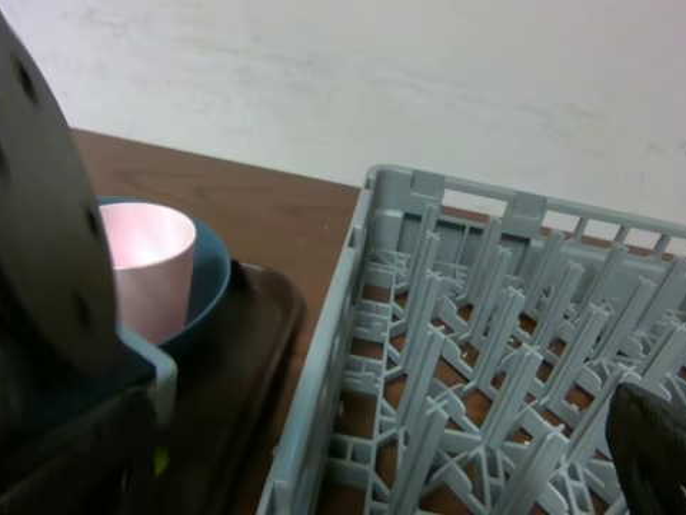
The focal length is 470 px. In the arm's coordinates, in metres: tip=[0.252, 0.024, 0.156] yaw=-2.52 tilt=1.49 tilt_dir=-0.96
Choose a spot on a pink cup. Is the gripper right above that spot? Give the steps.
Pink cup: pixel (152, 233)
Where the gripper would land: below the image
Offset right in the image ≈ -0.135 m
Offset up in the image ≈ 0.203 m
Image right, in the arm's axes = (cos(yaw), sin(yaw)) = (cos(-2.52), sin(-2.52)) = (-0.813, -0.582)
Image up, in the arm's axes = (-sin(yaw), cos(yaw)) = (0.582, -0.813)
Move = offset right × image right + offset up × image up = -0.135 × (-0.813, -0.582) + 0.203 × (0.582, -0.813) = (0.228, -0.086) m
Target = tip + move = (0.252, 0.024) + (0.228, -0.086) = (0.480, -0.062) m
Distance to move = √(0.228² + (-0.086)²) = 0.244 m
Lined up (within 0.02 m)? 0.244 ≥ 0.02, so no
